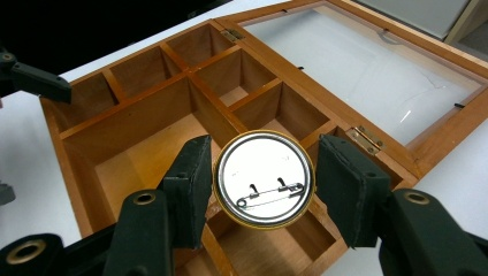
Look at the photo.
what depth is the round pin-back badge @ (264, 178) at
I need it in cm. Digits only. 9.0
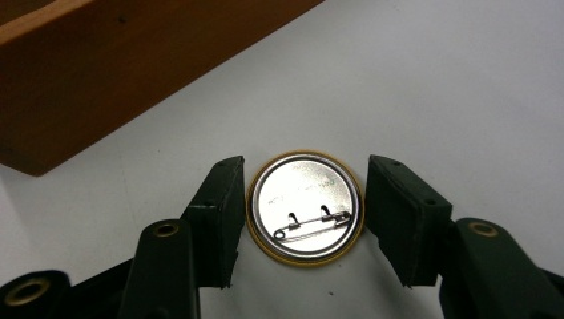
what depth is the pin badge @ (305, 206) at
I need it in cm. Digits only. 9.3
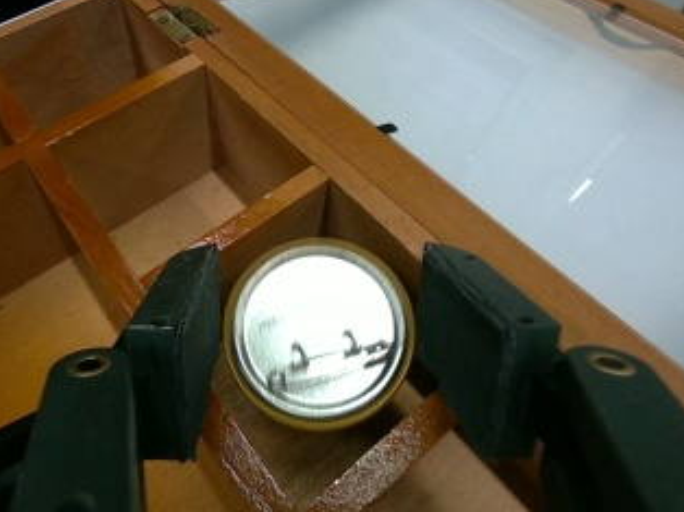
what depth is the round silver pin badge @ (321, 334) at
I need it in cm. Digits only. 9.0
